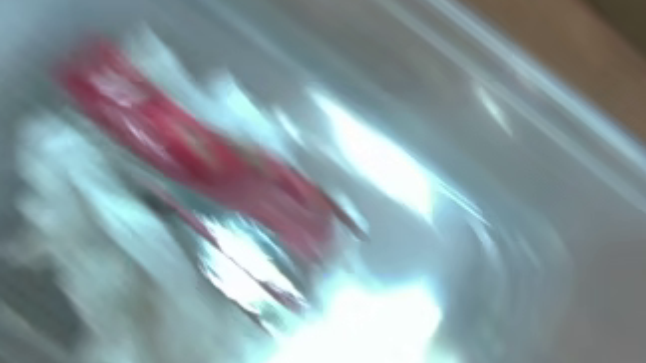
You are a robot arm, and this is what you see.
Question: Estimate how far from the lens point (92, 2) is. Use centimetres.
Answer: 28.8 centimetres

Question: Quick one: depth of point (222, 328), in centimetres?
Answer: 24.9 centimetres

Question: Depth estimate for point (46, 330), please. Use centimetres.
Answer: 26.5 centimetres

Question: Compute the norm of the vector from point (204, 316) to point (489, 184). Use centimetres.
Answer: 15.0 centimetres

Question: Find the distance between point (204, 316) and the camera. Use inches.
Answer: 9.7 inches

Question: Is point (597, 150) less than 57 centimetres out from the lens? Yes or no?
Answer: yes

